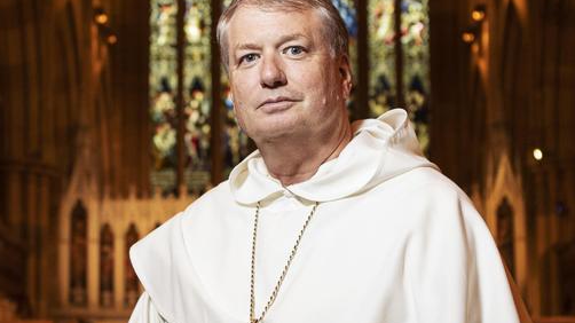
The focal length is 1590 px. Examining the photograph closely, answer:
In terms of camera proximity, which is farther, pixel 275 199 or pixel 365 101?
pixel 365 101

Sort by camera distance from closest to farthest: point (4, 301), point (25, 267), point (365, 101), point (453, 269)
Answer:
point (453, 269), point (4, 301), point (25, 267), point (365, 101)

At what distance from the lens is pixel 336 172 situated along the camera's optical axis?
8.56 feet

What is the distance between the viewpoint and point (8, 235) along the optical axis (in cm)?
2121

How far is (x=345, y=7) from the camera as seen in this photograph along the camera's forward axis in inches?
1200

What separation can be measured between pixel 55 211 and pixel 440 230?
22.3 meters

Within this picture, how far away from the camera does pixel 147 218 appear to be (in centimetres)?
2442

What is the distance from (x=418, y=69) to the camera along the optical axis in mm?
30029

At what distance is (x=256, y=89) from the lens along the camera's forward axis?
2623 millimetres

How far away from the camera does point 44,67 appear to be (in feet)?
77.8

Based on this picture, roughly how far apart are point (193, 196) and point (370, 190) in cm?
2456

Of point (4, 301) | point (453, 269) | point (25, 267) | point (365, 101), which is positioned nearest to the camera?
point (453, 269)

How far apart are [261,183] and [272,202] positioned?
0.04 m

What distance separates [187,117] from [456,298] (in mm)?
27695

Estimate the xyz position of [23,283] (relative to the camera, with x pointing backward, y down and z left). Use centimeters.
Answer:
(-2249, 173, 375)

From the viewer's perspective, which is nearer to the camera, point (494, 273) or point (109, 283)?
point (494, 273)

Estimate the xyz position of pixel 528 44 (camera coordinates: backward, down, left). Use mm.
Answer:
(-24213, -1789, -3674)

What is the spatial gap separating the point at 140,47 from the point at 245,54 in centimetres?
2738

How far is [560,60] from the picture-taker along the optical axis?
23.5 metres

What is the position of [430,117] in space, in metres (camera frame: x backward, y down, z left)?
(-29.58, -0.82, -2.66)

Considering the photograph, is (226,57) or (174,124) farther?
(174,124)

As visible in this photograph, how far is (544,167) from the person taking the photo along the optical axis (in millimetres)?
23054

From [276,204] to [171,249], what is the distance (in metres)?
0.20
